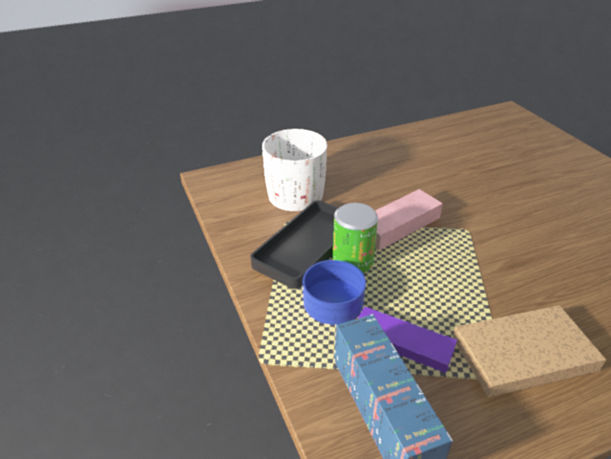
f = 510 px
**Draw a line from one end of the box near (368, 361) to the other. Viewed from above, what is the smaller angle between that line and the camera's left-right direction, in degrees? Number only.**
70

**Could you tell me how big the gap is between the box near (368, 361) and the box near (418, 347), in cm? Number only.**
1.2

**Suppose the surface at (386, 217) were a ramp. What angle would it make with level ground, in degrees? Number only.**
0

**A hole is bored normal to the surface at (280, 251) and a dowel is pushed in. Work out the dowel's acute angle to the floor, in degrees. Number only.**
90

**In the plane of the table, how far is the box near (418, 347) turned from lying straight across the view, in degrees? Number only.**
27

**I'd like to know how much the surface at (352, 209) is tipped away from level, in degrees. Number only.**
0

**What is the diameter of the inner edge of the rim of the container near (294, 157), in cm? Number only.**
12.5

